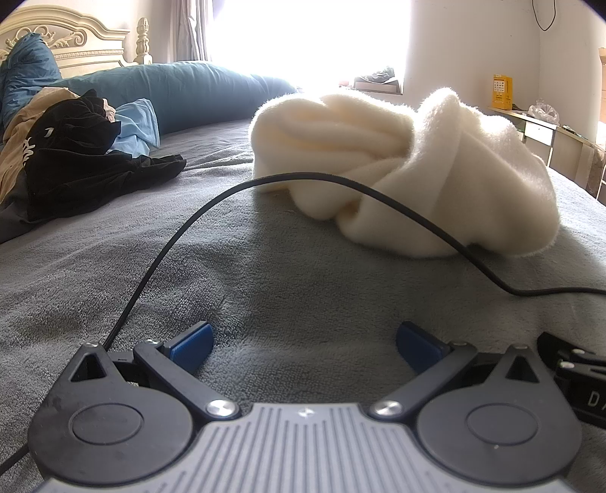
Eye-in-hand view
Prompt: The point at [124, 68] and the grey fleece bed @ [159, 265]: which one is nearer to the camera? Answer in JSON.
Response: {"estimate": "grey fleece bed @ [159, 265]"}

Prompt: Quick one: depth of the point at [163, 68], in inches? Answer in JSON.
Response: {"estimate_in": 27.3}

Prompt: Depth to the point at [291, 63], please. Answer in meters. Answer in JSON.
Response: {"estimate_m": 2.010}

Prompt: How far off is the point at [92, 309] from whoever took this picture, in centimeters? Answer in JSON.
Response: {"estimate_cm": 15.1}

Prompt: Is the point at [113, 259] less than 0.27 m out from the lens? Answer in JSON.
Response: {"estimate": true}

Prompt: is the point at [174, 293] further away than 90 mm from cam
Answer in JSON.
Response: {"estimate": true}

